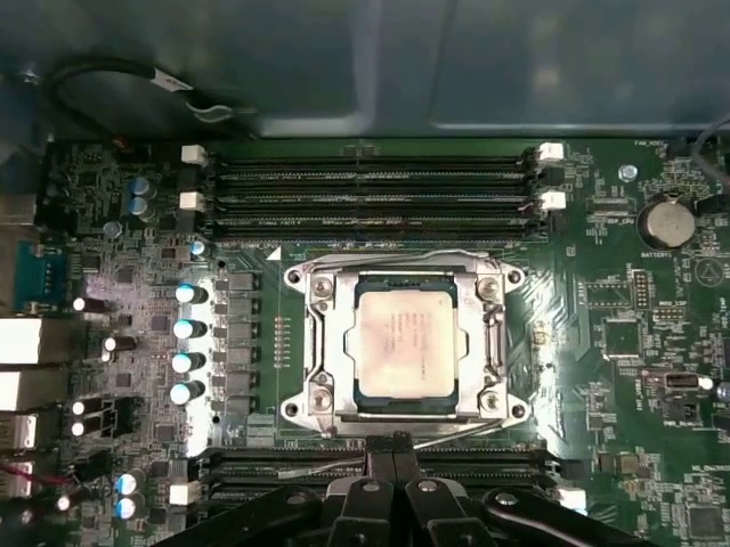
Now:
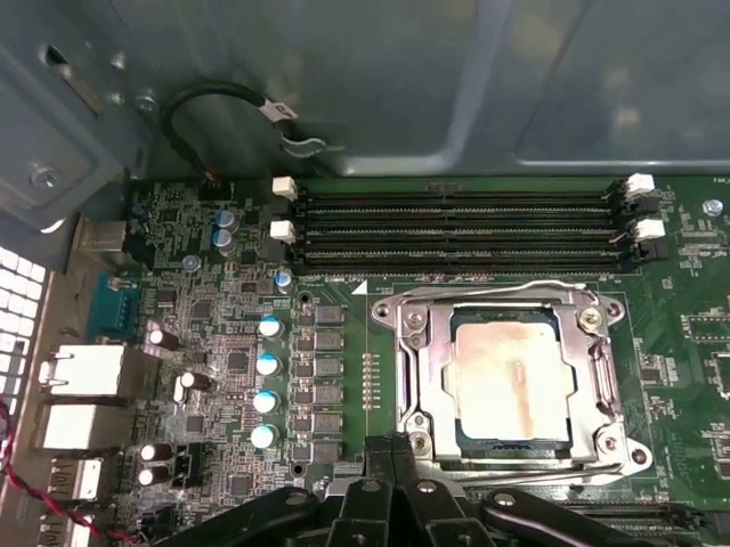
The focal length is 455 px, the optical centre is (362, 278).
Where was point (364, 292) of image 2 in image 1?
[278, 258]
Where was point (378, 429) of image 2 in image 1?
[287, 385]
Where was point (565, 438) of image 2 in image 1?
[452, 396]
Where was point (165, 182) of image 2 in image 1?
[82, 144]
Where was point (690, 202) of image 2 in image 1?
[607, 167]
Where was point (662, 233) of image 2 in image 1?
[563, 205]
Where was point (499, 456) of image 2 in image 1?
[392, 411]
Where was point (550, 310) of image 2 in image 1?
[451, 278]
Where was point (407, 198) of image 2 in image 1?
[322, 163]
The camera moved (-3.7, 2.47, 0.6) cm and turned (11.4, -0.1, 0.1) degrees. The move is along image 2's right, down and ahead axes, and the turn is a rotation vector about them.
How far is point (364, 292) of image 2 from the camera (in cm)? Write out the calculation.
Same point in image 1: (278, 258)
Lens distortion: small
With the camera's turn undone = (278, 258) rotated by (-11.4, 0.1, -0.1) degrees = (278, 349)
Parallax in x = 278 − 364 = -86 px
Pixels from centre = 278 − 362 = -84 px
Depth = (focal length × move right − pixels from centre × move ahead) / parallax = (455 × (-3.7) − (-84) × 0.6) / (-86) = (-1683.5 − (-50.4)) / (-86) = -1633.1 / (-86) = 19.0 cm
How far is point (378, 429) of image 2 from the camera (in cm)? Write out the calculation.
Same point in image 1: (287, 385)
Lens distortion: small
With the camera's turn undone = (287, 385) rotated by (-11.4, 0.1, -0.1) degrees = (283, 487)
Parallax in x = 283 − 378 = -95 px
Pixels from centre = 283 − 362 = -79 px
Depth = (focal length × move right − pixels from centre × move ahead) / parallax = (455 × (-3.7) − (-79) × 0.6) / (-95) = (-1683.5 − (-47.4)) / (-95) = -1636.1 / (-95) = 17.2 cm
